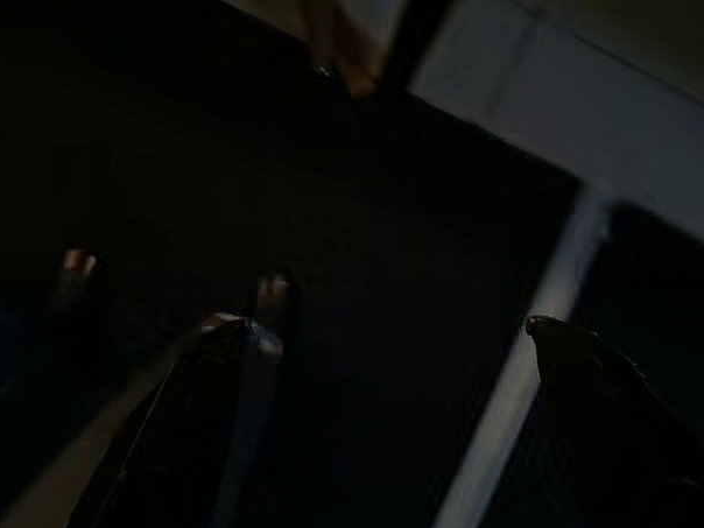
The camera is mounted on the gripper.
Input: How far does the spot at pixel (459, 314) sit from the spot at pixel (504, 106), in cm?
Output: 32 centimetres
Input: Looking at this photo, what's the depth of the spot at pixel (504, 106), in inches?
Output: 28 inches
